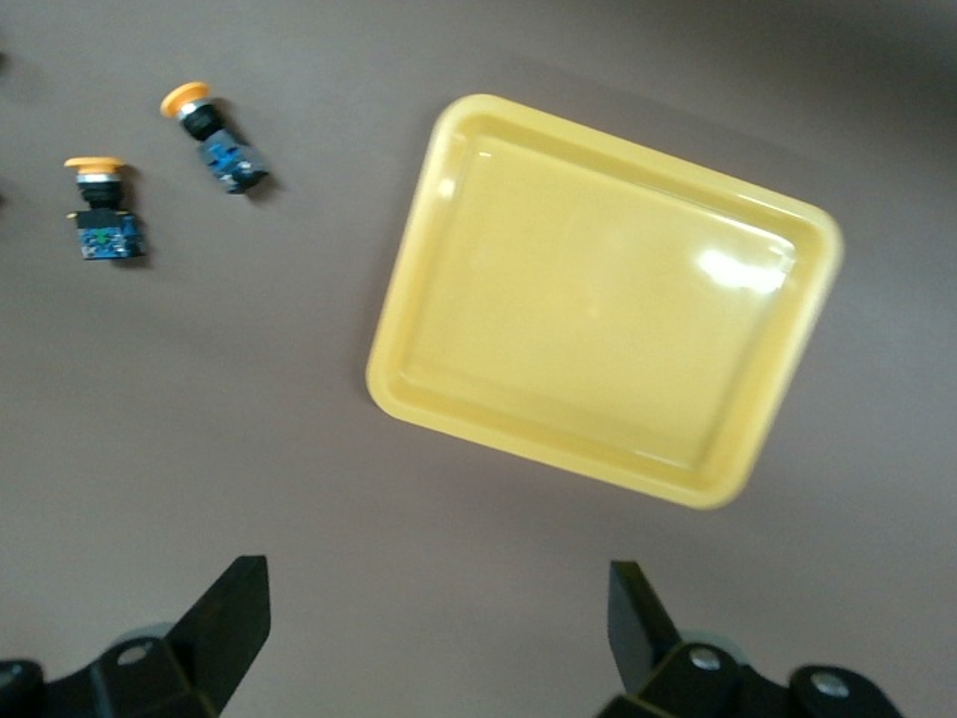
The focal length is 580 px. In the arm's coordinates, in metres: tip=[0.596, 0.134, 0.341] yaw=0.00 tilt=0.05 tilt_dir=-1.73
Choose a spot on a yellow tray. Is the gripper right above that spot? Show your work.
Yellow tray: at (603, 302)
Where the gripper would land: (469, 364)
Offset right in the image ≈ 0.116 m
Offset up in the image ≈ 0.051 m
Image right, in the arm's axes = (cos(yaw), sin(yaw)) = (cos(0.00), sin(0.00)) = (1.000, 0.000)
Image up, in the arm's axes = (-sin(yaw), cos(yaw)) = (0.000, 1.000)
Move = offset right · image right + offset up · image up = 0.116 · (1.000, 0.000) + 0.051 · (0.000, 1.000) = (0.116, 0.051) m
New position = tip + move = (0.596, 0.134) + (0.116, 0.051) = (0.712, 0.185) m
Distance to move = √(0.116² + 0.051²) = 0.127 m
Lined up (within 0.02 m)? 0.127 ≥ 0.02, so no
